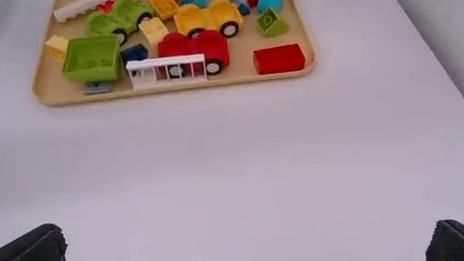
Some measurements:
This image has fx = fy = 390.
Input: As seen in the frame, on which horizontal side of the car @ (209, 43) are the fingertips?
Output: Right
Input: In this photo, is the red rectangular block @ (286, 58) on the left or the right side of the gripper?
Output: Right
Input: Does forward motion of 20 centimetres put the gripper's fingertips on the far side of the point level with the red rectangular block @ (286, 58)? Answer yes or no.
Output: No
